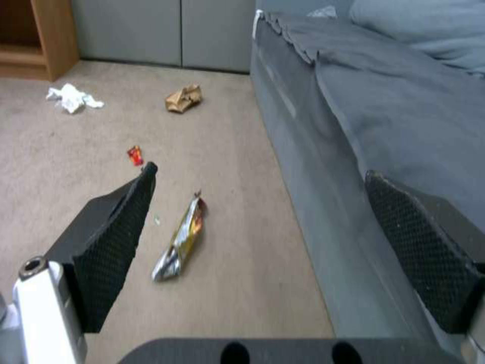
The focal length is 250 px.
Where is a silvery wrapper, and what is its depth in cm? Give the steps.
Location: (182, 239)
Opposite edges: (161, 281), (204, 202)
Apparent size = √((204 − 161)² + (281 − 202)²) = 90 px
Real size ≈ 19.3 cm
Distance from the camera = focal length × real size ÷ apparent size = 250 × 19.3 ÷ 90 = 53.6 cm
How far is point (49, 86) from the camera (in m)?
1.068
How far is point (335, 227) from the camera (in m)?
0.398
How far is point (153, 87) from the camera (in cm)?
119.1
